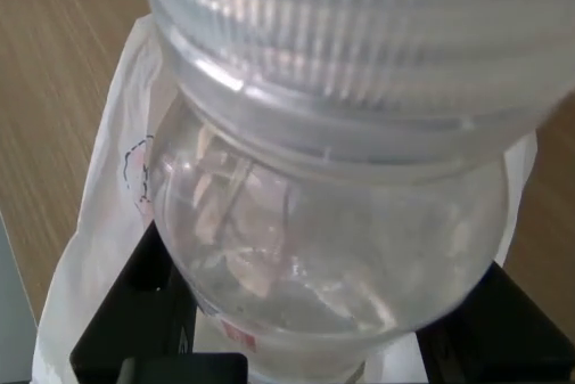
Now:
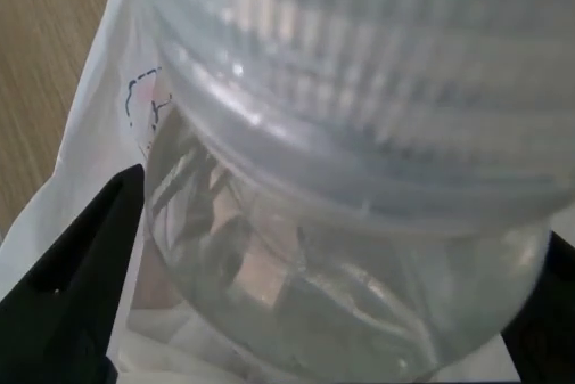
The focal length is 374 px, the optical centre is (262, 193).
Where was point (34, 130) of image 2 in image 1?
[44, 185]
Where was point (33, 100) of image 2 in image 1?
[42, 159]
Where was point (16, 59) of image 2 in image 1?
[26, 123]
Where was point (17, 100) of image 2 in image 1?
[29, 159]
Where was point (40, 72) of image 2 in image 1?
[47, 134]
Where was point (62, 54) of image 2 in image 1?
[65, 117]
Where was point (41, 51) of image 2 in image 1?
[47, 115]
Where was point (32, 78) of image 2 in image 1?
[40, 139]
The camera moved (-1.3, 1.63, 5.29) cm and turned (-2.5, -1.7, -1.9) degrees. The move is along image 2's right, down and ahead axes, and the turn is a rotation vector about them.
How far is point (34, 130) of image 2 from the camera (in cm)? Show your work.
In image 1: (44, 185)
Lens distortion: small
Without the rotation = (44, 185) rotated by (2.5, 1.7, 1.9) degrees = (59, 162)
Shift in y = 162 - 130 = 32 px
Pixels from centre = 162 - 193 = -31 px
Depth = (focal length * move down - pixels from centre * move ahead) / shift = (374 * 1.63 - (-31) * 5.29) / 32 = (609.62 - (-163.99)) / 32 = 773.61 / 32 = 24.2 cm
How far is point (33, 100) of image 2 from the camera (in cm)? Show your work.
In image 1: (42, 159)
Lens distortion: small
Without the rotation = (42, 159) rotated by (2.5, 1.7, 1.9) degrees = (57, 136)
Shift in y = 136 - 100 = 36 px
Pixels from centre = 136 - 193 = -57 px
Depth = (focal length * move down - pixels from centre * move ahead) / shift = (374 * 1.63 - (-57) * 5.29) / 36 = (609.62 - (-301.53)) / 36 = 911.15 / 36 = 25.3 cm
